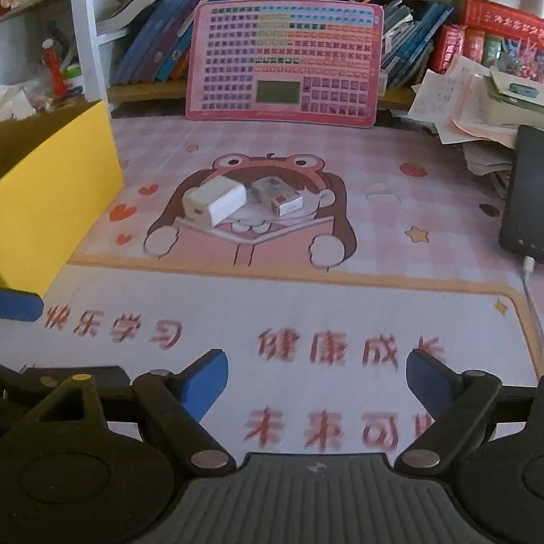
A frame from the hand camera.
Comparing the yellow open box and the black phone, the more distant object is the black phone.
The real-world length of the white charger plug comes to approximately 67 mm.
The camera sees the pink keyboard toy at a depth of 507 mm.
